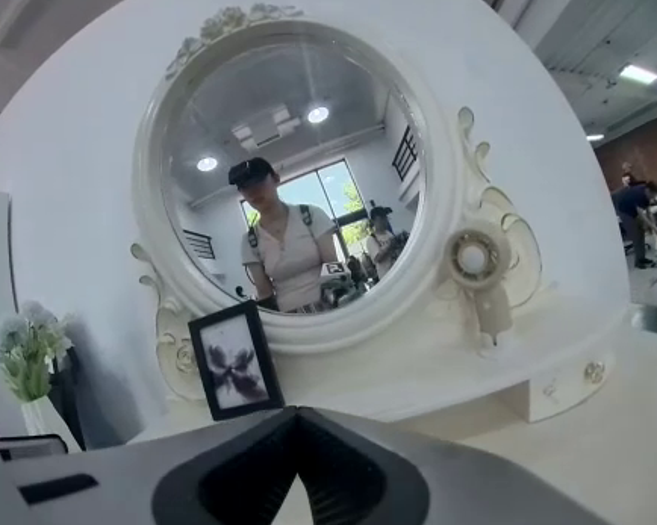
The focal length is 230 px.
**So how far away from us is the surface at (453, 385) in this picture? Answer in a sentence.**
Its depth is about 8.5 inches.

**What's the distance to the surface at (454, 133) from the camera position? Tell me briefly.**
Roughly 12.5 inches.

**Would the surface at (404, 369) be farther from the viewpoint than the surface at (365, 139)?**
no

**Less than 10 inches from the camera: is that where the surface at (212, 232) is?**
no

**Looking at this photo, is the surface at (250, 342) or the surface at (233, 286) farther from where the picture was taken? Answer in a sentence.**
The surface at (233, 286) is the farther one.

**how far away is the surface at (250, 342) from the surface at (454, 133)
Tell me briefly.**
Straight line: 17.0 inches.

